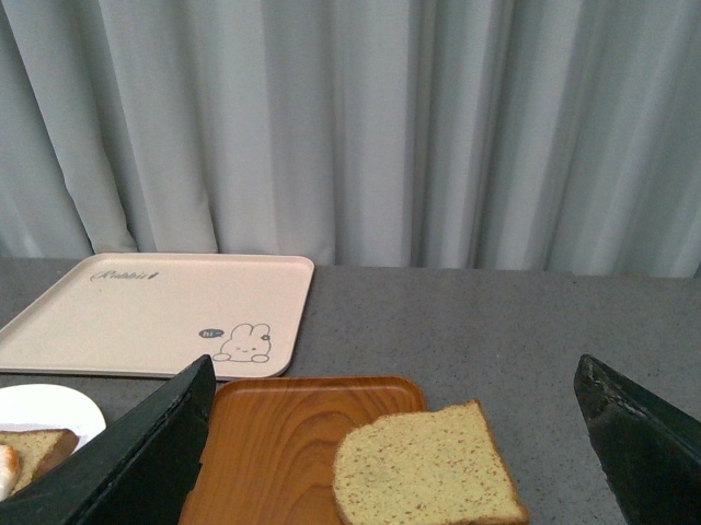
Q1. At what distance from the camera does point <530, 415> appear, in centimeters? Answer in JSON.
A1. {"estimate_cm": 44.3}

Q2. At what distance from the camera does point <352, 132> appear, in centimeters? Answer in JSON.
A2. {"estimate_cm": 60.9}

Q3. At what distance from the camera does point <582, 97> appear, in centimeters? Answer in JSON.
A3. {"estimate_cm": 58.5}

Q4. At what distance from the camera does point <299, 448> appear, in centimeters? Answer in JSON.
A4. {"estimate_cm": 40.8}

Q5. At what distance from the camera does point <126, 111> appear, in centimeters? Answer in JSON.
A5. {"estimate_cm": 57.4}

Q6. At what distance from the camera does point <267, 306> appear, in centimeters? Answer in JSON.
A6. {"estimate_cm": 60.8}

